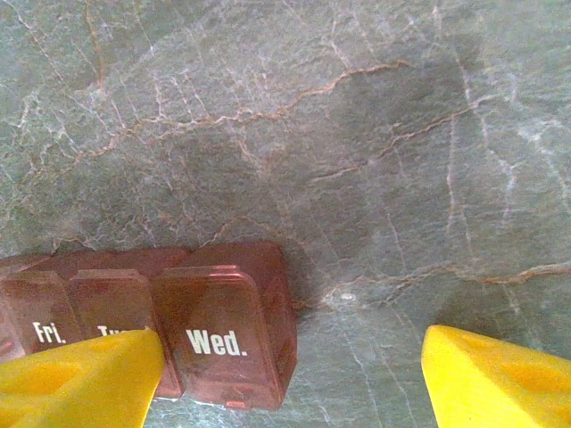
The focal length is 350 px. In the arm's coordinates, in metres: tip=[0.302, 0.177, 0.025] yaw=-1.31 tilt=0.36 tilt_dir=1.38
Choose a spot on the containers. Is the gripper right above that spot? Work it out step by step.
Containers: at (223, 334)
Where the gripper would land: (290, 342)
Gap right in the image: about -0.014 m
Gap up in the image: about 0.005 m
Image right, in the arm's axes = (cos(yaw), sin(yaw)) = (cos(-1.31), sin(-1.31)) = (0.258, -0.966)
Image up, in the arm's axes = (-sin(yaw), cos(yaw)) = (0.966, 0.258)
Move = gap right * image right + gap up * image up = -0.014 * (0.258, -0.966) + 0.005 * (0.966, 0.258) = (0.001, 0.015) m
Goal = tip + move = (0.302, 0.177) + (0.001, 0.015) = (0.303, 0.192) m
Distance to move = sqrt(0.001^2 + 0.015^2) = 0.015 m
Lined up (within 0.02 m)? 0.015 < 0.02, so yes
